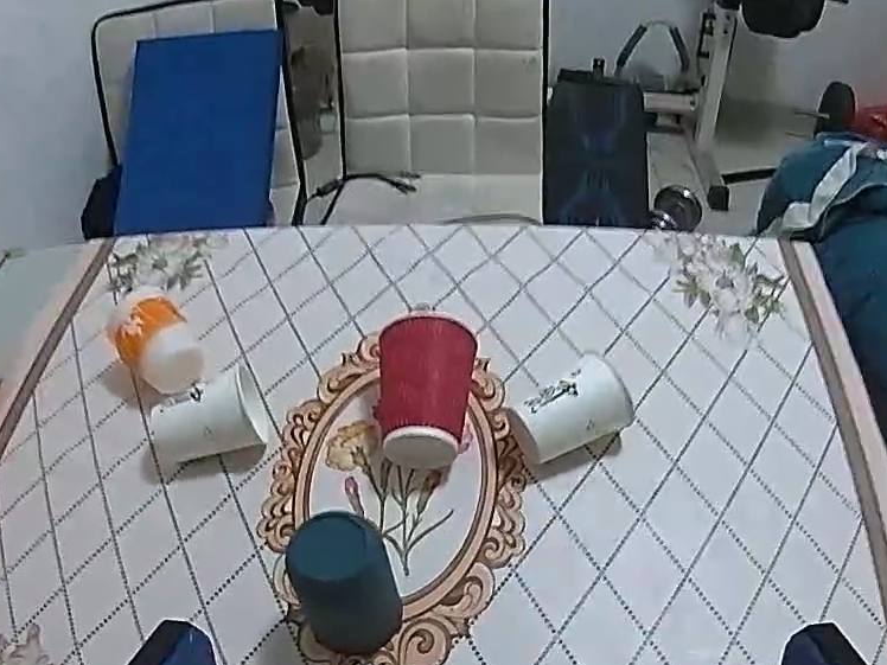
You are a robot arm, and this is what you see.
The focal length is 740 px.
Suppose the picture is mirrored top-to-bottom. Is the red cup located at <425, 350> then to the left or right of the white paper cup located at <582, 408>?
Options: left | right
Answer: left
When passing the red cup located at <425, 350> over to the white paper cup located at <582, 408>, does the object travel leftward in the photo?
Options: no | yes
Answer: no
